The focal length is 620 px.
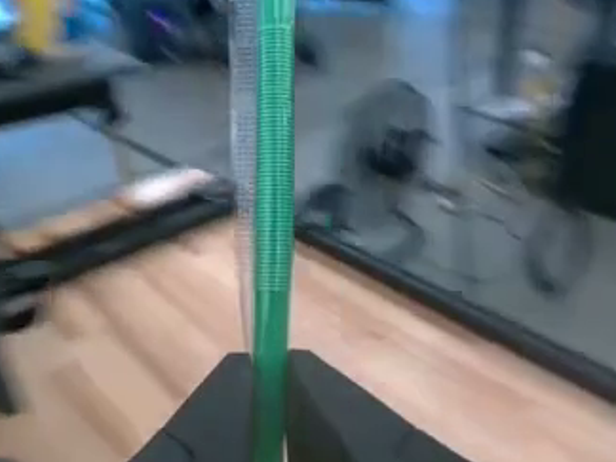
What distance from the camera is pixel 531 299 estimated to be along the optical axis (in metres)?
2.044

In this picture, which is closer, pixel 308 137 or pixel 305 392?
pixel 305 392

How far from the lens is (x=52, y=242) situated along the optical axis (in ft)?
2.314

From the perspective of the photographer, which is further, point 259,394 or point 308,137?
point 308,137

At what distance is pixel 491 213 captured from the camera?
2.508 metres

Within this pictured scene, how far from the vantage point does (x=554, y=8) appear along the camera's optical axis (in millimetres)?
2972

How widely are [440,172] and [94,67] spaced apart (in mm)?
2094

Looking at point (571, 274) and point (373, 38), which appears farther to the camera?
point (373, 38)

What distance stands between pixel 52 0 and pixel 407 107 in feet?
4.618

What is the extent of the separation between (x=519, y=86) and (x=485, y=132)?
0.347m

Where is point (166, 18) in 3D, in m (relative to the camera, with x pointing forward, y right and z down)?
(4.505, -1.042, -1.546)

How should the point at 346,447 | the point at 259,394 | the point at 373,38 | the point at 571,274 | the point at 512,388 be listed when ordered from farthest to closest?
the point at 373,38 > the point at 571,274 > the point at 512,388 > the point at 259,394 > the point at 346,447

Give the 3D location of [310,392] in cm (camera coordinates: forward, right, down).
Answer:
(8.8, 0.0, 2.3)

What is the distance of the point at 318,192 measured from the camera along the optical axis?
73.8 cm

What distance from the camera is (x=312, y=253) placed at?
70.1 centimetres

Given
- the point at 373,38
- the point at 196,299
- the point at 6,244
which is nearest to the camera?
the point at 196,299

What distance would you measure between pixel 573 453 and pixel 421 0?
4.901 meters

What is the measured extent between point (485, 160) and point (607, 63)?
0.759 meters

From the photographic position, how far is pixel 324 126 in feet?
10.781

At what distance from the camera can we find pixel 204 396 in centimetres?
8.3

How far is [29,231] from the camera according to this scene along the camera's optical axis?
0.736 meters

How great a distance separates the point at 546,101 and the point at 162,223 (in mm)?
2432

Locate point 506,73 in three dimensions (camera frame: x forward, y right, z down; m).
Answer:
(3.124, 0.910, -0.733)
